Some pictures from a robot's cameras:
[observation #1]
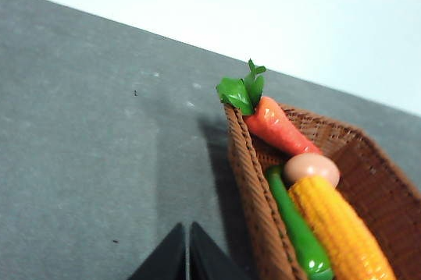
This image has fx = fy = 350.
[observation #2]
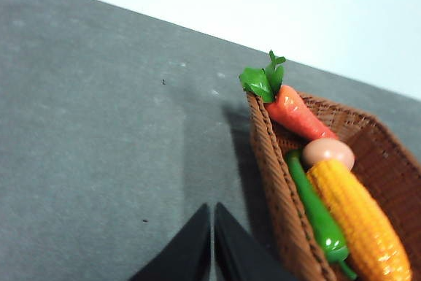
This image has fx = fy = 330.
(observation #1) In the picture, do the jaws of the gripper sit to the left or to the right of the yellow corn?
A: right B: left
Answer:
B: left
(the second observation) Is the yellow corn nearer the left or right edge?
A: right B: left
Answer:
A: right
